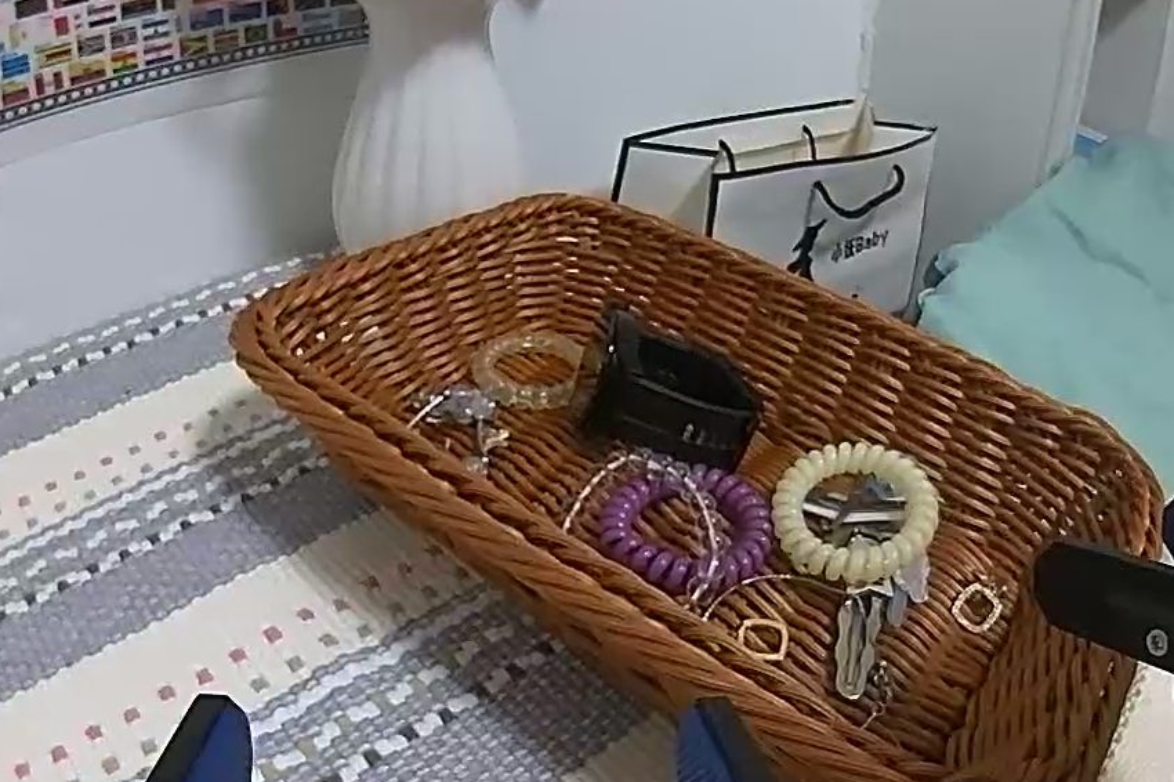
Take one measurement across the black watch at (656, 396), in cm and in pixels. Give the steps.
Physical span ≈ 6.2 cm
Edge pixels: (584, 361), (749, 441)
Span in pixels = √((749 - 584)² + (441 - 361)²) = 183 px
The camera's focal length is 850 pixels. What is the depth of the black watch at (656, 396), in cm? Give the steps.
Depth = focal length × physical span / span in pixels = 850 × 6.2 / 183 = 28.8 cm
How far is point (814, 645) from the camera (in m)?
0.231
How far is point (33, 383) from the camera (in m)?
0.354
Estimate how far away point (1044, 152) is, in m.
0.609
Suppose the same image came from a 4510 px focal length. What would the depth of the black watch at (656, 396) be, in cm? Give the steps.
Depth = focal length × physical span / span in pixels = 4510 × 6.2 / 183 = 152.8 cm
